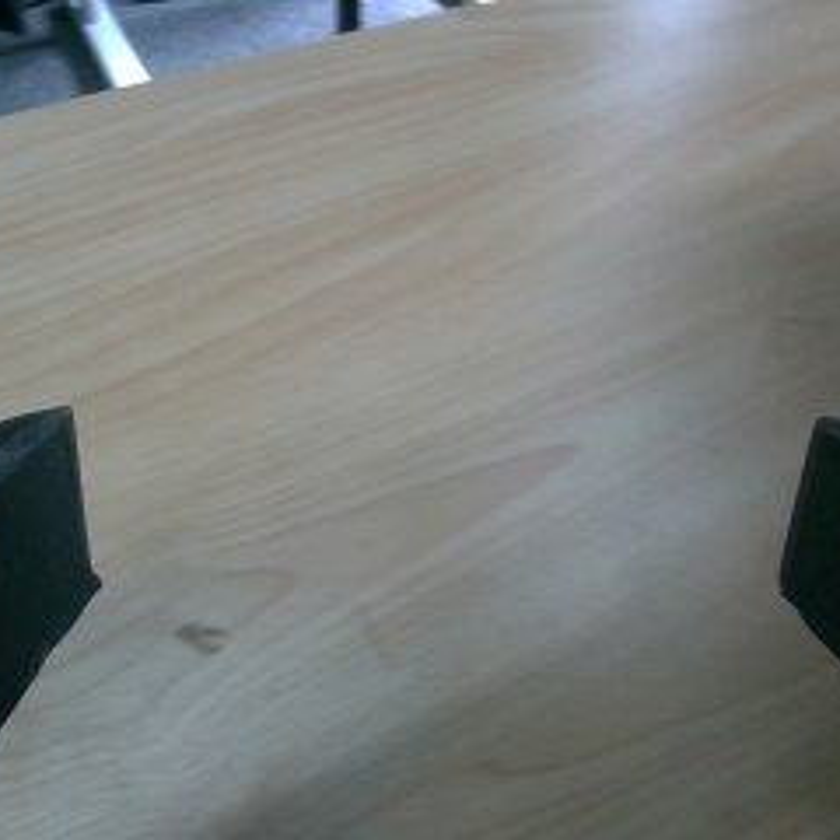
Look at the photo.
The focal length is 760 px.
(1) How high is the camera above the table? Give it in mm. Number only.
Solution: 148
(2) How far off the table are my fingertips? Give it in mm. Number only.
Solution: 52
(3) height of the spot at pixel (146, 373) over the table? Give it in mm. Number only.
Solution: 0
